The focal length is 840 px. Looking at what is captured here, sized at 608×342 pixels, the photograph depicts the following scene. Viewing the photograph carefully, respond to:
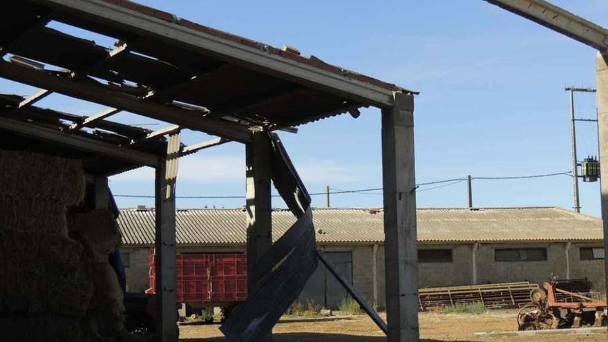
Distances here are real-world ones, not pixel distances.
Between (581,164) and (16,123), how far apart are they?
4943cm

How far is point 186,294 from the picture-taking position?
95.8ft

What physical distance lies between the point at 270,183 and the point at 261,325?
4153 mm

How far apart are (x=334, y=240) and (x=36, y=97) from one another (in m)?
23.2

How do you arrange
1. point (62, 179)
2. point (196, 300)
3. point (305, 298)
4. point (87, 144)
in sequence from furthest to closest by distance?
point (305, 298), point (196, 300), point (87, 144), point (62, 179)

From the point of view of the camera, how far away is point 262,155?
15.4 meters

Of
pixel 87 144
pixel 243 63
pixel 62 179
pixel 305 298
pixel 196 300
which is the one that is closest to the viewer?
pixel 243 63

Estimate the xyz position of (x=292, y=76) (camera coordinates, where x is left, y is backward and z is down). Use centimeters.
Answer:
(15, -1102, -124)

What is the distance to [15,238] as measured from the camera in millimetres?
11805

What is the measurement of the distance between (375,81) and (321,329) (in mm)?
13741

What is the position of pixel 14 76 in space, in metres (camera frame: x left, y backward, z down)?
(4.20, -12.19, -1.37)

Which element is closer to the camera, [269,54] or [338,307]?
[269,54]

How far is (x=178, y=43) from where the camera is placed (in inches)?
396

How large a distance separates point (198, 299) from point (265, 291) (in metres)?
17.0

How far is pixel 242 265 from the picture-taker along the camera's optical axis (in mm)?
29656

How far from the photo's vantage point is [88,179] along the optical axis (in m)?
18.5

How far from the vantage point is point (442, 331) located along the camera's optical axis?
2184cm

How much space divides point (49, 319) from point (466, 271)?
27441mm

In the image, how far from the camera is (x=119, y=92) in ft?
43.7

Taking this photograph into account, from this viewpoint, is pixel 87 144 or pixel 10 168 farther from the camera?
pixel 87 144

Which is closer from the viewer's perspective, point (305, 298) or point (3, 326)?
point (3, 326)

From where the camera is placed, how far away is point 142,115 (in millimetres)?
13812

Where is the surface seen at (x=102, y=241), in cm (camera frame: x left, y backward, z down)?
(337, -1405, 118)
